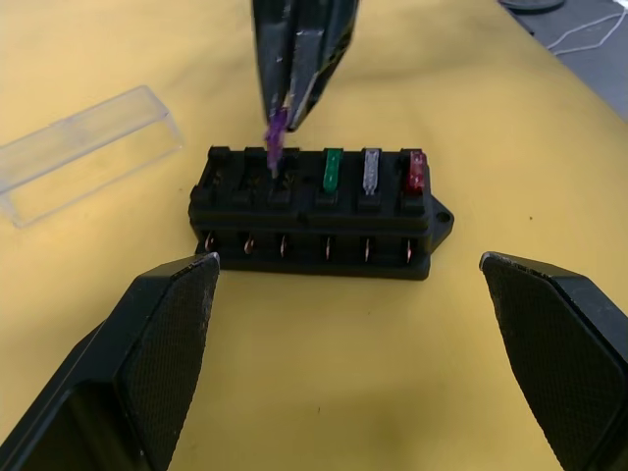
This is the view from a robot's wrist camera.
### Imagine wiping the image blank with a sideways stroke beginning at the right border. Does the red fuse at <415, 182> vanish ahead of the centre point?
yes

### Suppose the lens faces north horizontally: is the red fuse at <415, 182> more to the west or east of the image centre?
east

